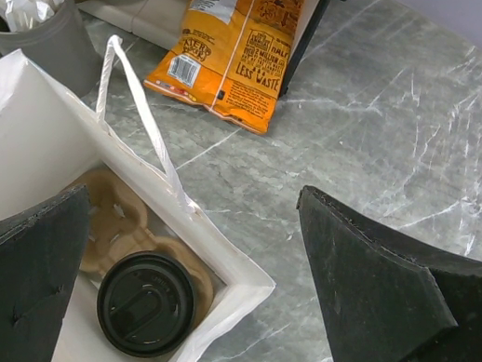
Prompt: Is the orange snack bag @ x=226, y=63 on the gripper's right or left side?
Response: right

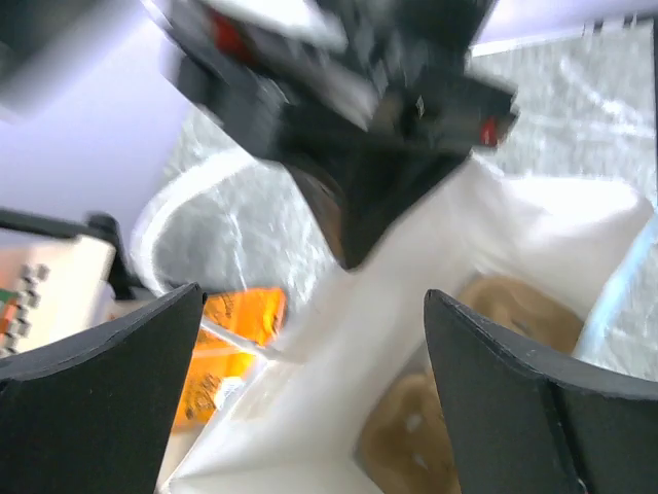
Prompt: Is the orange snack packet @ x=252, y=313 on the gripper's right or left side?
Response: left

